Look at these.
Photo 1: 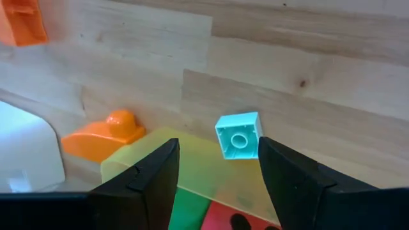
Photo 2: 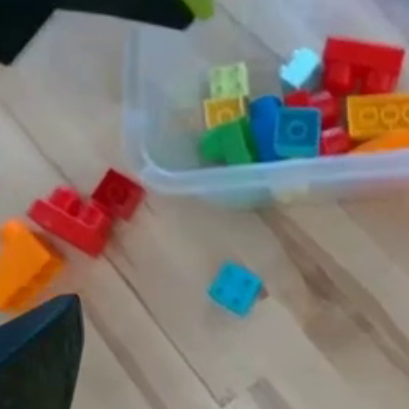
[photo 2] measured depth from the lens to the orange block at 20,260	0.444 m
